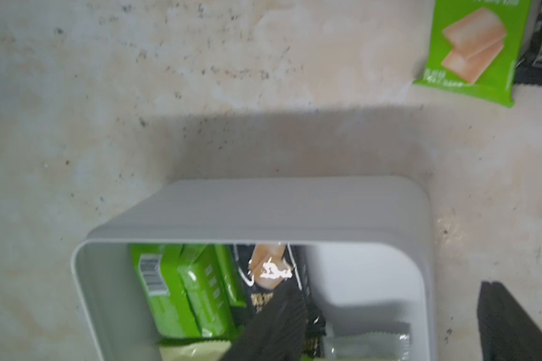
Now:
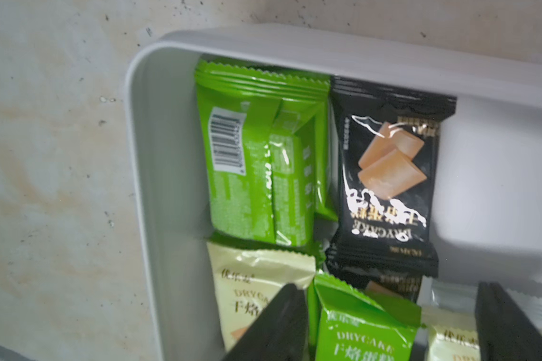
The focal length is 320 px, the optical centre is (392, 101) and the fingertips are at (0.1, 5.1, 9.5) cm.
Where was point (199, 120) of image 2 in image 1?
[132, 265]
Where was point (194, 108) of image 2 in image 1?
[129, 258]
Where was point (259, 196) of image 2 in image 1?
[183, 306]
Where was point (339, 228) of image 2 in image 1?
[250, 314]
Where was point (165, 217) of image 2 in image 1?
[118, 339]
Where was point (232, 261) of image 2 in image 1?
[177, 356]
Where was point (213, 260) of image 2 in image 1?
[164, 358]
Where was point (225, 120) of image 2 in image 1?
[148, 262]
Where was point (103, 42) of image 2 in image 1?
[72, 211]
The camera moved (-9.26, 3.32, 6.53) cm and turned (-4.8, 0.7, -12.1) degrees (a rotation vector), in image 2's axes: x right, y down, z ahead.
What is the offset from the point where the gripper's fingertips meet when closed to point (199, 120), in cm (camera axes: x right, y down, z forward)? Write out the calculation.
Match in image 1: (132, 265)
Lens distortion: small
Without the rotation = (132, 265) rotated by (4.8, -0.7, 12.1) degrees = (108, 178)
Disparity in x = 108 - 199 = -91 px
Pixels from centre = 108 - 392 = -284 px
Depth = (focal length * move right - pixels from centre * move ahead) / disparity = (320 * (-9.26) - (-284) * 6.53) / (-91) = (-2963.2 - (-1854.52)) / (-91) = -1108.68 / (-91) = 12.2 cm
Right of the camera = (x - centre x) * depth / focal length = (199 - 392) * 12.2 / 320 = -7.4 cm
Down from the camera = (y - centre y) * depth / focal length = (120 - 101) * 12.2 / 320 = 0.7 cm
From the fingertips = (right, down, depth) - fingertips = (-7.4, 0.7, 12.2) - (0.1, 5.1, 9.5) = (-7.5, -4.4, 2.7) cm
If I closed now, would that point be between the fingertips? no
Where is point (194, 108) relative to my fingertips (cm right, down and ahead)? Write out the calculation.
Match in image 1: (129, 258)
Lens distortion: small
Without the rotation = (129, 258) rotated by (4.8, -0.7, 12.1) degrees = (106, 171)
Disparity in x = 106 - 194 = -88 px
Pixels from centre = 106 - 392 = -286 px
Depth = (focal length * move right - pixels from centre * move ahead) / disparity = (320 * (-9.26) - (-286) * 6.53) / (-88) = (-2963.2 - (-1867.58)) / (-88) = -1095.62 / (-88) = 12.5 cm
Right of the camera = (x - centre x) * depth / focal length = (194 - 392) * 12.5 / 320 = -7.7 cm
Down from the camera = (y - centre y) * depth / focal length = (108 - 101) * 12.5 / 320 = 0.3 cm
From the fingertips = (right, down, depth) - fingertips = (-7.7, 0.3, 12.5) - (0.1, 5.1, 9.5) = (-7.8, -4.8, 3.0) cm
If I closed now, would that point be between the fingertips? no
